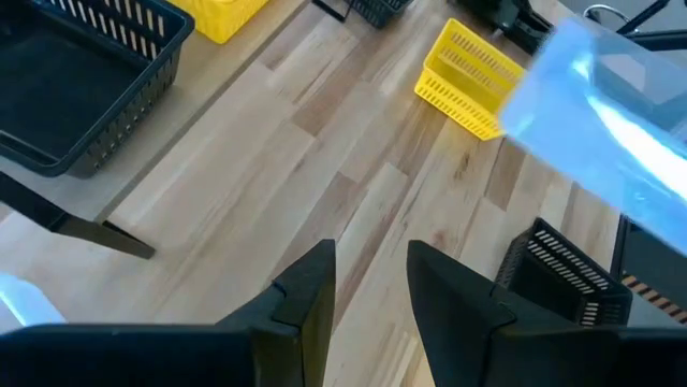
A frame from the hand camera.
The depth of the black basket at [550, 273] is 463 mm.
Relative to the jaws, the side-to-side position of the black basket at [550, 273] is 263 mm to the right.
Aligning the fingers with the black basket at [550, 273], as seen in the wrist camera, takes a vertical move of 200 mm down.
